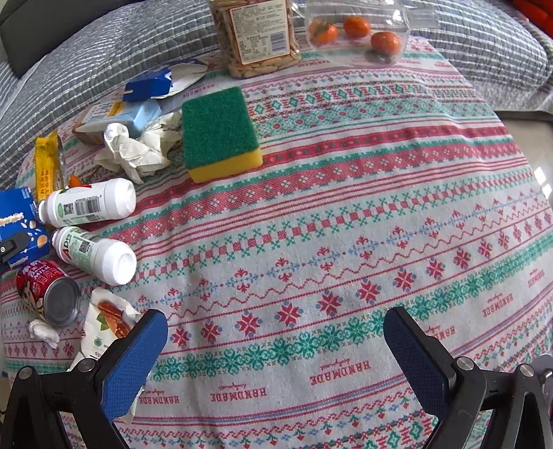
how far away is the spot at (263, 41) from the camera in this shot approx. 8 inches
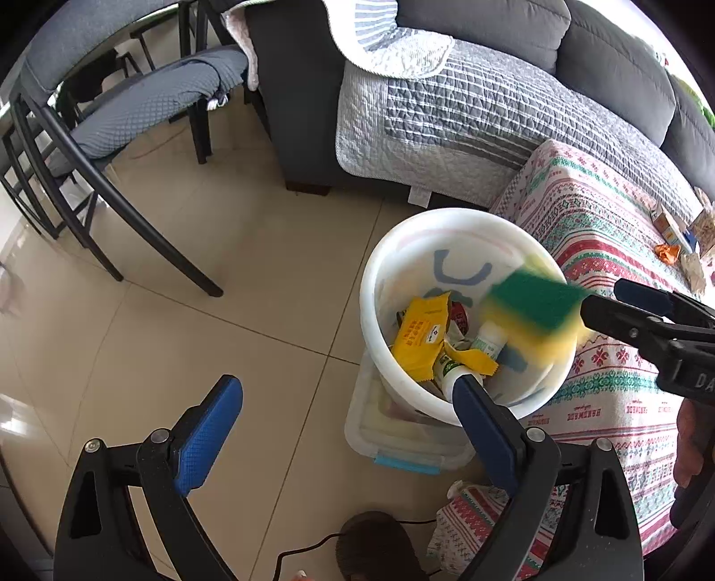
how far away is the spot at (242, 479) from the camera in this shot approx. 15 inches
